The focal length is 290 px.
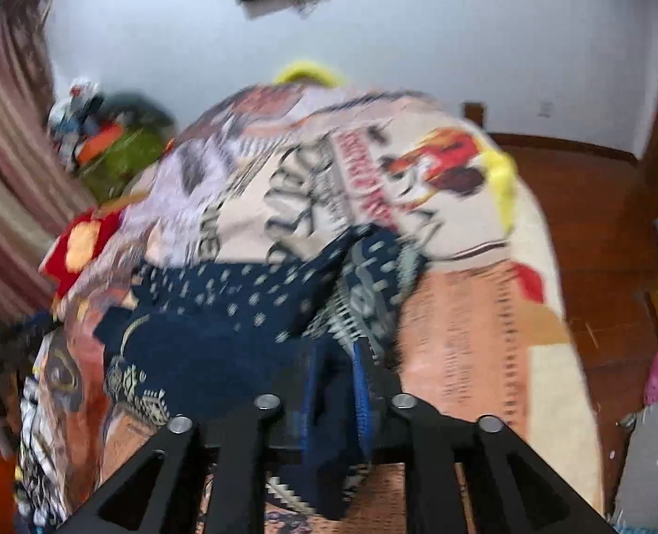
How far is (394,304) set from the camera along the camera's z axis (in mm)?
227

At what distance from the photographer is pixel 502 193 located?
0.34 metres

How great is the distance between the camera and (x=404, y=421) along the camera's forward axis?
0.07 meters

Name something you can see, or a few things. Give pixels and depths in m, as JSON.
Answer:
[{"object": "bedspread", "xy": [471, 329], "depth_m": 0.210}]

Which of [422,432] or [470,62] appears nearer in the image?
[422,432]

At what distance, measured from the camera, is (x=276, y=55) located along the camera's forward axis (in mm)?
1117

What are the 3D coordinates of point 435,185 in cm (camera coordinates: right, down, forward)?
(14.2, -11.0, 35.5)

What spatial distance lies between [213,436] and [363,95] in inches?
25.97

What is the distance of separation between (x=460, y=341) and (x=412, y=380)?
50mm

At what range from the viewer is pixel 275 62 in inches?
45.25

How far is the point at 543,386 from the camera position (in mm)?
170

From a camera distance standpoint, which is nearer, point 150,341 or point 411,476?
point 411,476

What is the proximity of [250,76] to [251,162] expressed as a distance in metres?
1.07

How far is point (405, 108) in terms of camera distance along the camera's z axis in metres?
0.48

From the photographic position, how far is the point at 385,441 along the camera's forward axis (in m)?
0.06

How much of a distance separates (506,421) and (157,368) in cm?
28.7

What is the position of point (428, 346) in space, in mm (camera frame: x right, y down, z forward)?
(79, 63, 215)
